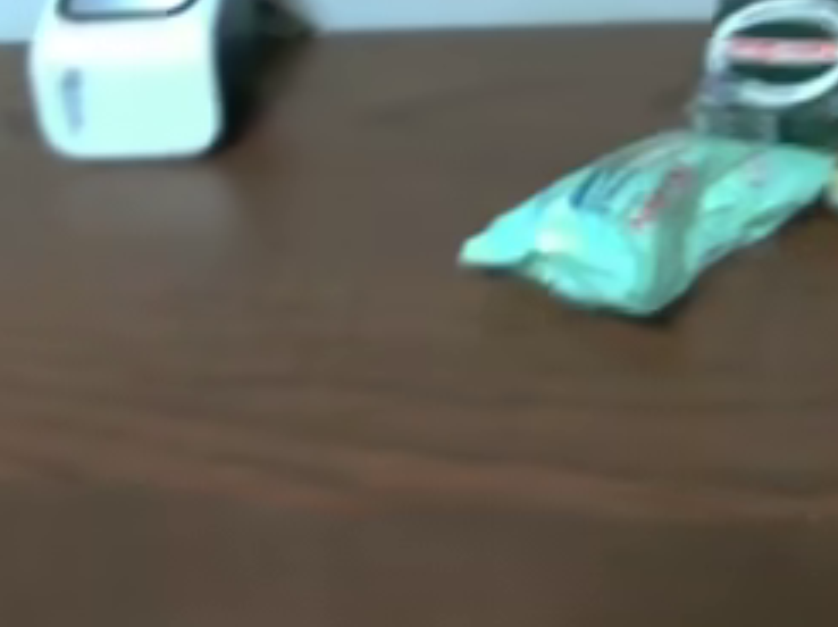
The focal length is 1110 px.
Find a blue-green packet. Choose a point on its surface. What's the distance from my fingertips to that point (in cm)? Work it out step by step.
Where the fingertips would meet: pixel (372, 616), depth ≈ 9.5 cm
Blue-green packet: pixel (614, 236), depth ≈ 37.1 cm
Forward = object depth - fingertip depth = 37.1 - 9.5 = 27.6 cm
Right of the fingertips ≈ 8.1 cm
Down from the fingertips ≈ -2.6 cm
Straight-line distance = √(forward² + right² + down²) = √(27.6² + 8.1² + (-2.6)²) = 28.9 cm
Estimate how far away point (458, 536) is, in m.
0.31
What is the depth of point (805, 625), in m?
0.27
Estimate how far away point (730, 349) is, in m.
0.36
